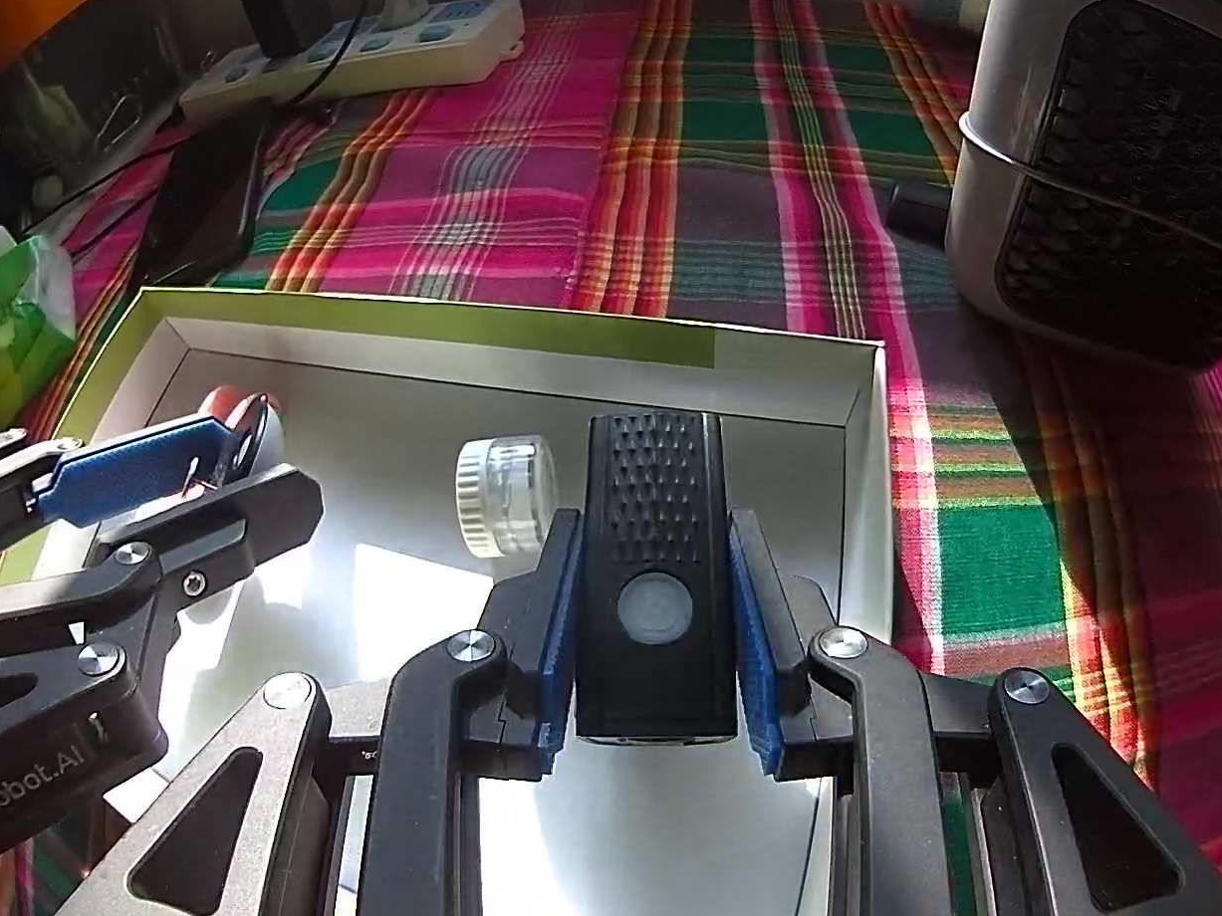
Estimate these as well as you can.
- gripper aperture needed for the round button at (654, 602)? Roughly is fine.
- 13mm
- which one closer to camera, the plaid cloth or the round button at (654, 602)?
- the round button
- Could you estimate how far the shallow white box is from the camera? Roughly is fine.
- 97mm
- What's the as-the-crow-flies distance from the shallow white box at (643, 872) to the plaid cloth at (1048, 535)? Roughly is fine.
- 129mm
